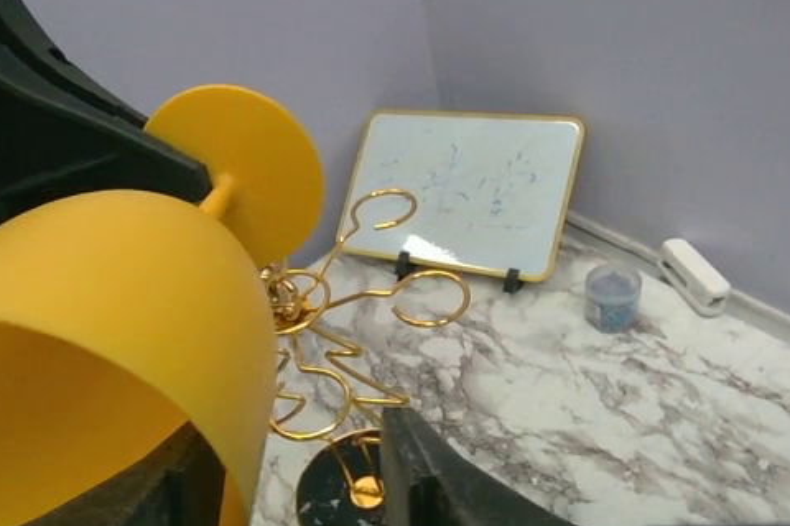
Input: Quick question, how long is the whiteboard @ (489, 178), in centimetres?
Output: 29.4 cm
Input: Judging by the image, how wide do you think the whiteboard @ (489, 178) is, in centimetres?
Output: 20.9 cm
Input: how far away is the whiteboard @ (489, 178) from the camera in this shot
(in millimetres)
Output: 829 mm
